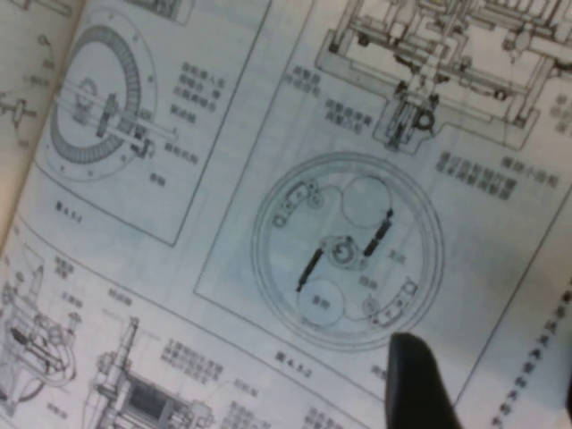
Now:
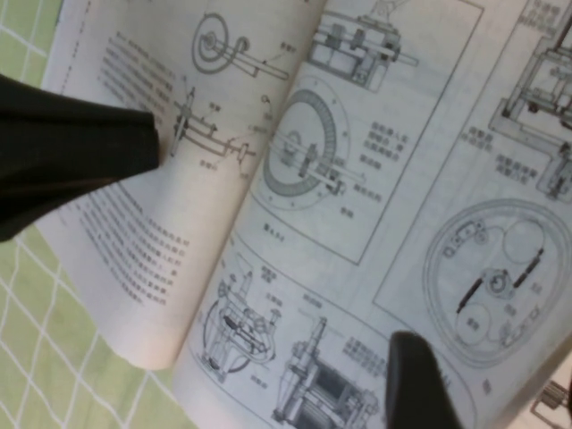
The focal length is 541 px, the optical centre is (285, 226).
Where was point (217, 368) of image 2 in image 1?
[5, 398]
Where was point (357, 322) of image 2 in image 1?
[176, 318]
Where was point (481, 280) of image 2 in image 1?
[321, 250]
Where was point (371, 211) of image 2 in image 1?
[186, 176]
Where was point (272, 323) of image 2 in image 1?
[70, 331]
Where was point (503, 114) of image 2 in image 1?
[330, 49]
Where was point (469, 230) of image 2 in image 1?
[301, 192]
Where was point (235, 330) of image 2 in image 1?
[25, 345]
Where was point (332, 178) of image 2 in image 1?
[137, 136]
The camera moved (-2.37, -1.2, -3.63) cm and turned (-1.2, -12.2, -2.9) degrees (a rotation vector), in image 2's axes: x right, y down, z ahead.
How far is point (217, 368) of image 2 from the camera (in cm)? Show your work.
In image 1: (5, 398)
Lens distortion: small
Corrected for the turn = (5, 398) rotated by (1.2, 12.2, 2.9) degrees = (132, 362)
Shift in x = 132 − 217 = -85 px
Pixels from centre = 132 − 285 = -153 px
Depth = (focal length × move right − pixels from centre × move ahead) ÷ shift = (541 × (-2.37) − (-153) × (-3.63)) ÷ (-85) = (-1282.17 − 555.39) ÷ (-85) = -1837.56 ÷ (-85) = 21.6 cm
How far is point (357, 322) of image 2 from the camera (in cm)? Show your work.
In image 1: (176, 318)
Lens distortion: small
Corrected for the turn = (176, 318) rotated by (1.2, 12.2, 2.9) degrees = (289, 302)
Shift in x = 289 − 357 = -68 px
Pixels from centre = 289 − 285 = 4 px
Depth = (focal length × move right − pixels from centre × move ahead) ÷ shift = (541 × (-2.37) − 4 × (-3.63)) ÷ (-68) = (-1282.17 − (-14.52)) ÷ (-68) = -1267.65 ÷ (-68) = 18.6 cm
